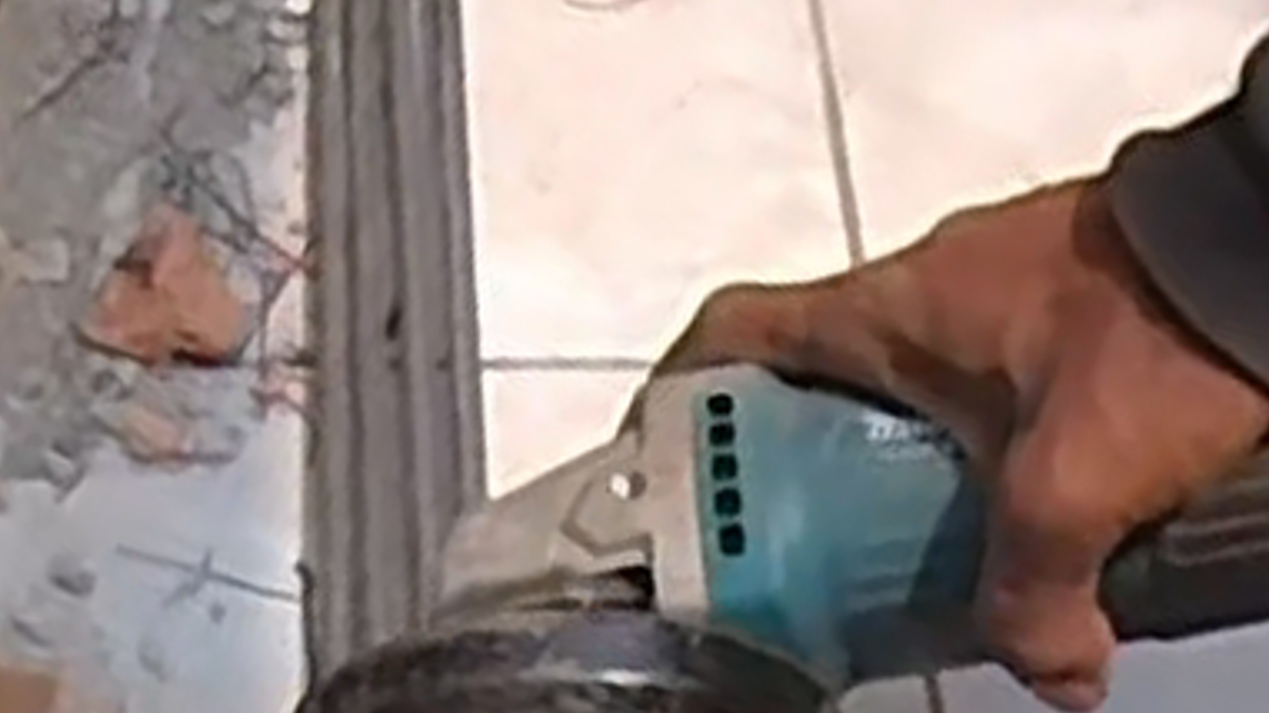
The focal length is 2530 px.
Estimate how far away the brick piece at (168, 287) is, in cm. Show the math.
Opposite edges: (85, 318), (252, 318)
Actual size ≈ 4.4 cm
Size in pixels = 252 - 85 = 167 px
Depth = focal length · actual size / size in pixels = 2530 · 4.4 / 167 = 66.7 cm
